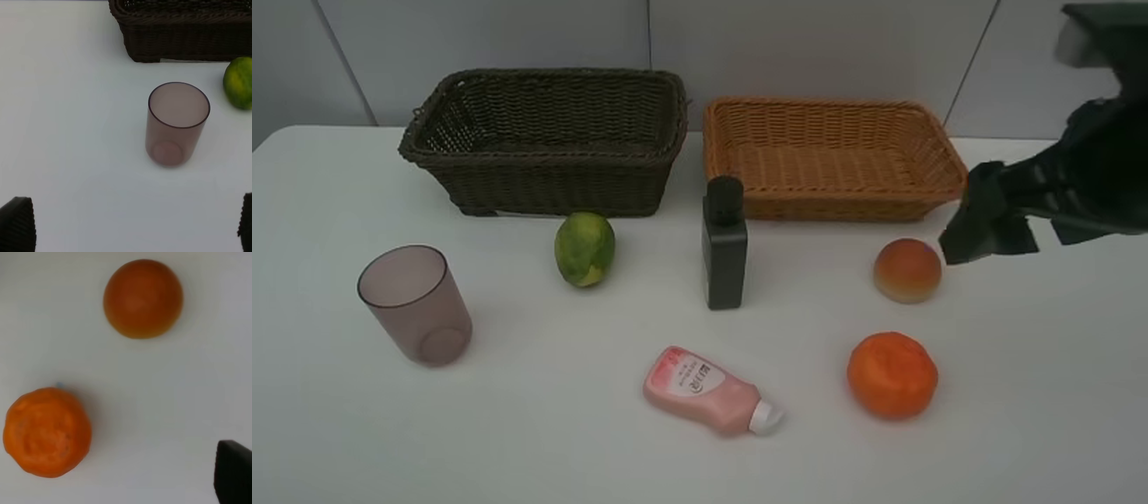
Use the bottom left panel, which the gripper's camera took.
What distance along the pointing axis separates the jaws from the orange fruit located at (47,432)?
The forward offset of the orange fruit located at (47,432) from the gripper's fingertips along the tool axis is 11.6 centimeters.
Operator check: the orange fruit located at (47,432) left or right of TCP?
For alignment with the orange fruit located at (47,432), the direction of travel is left.
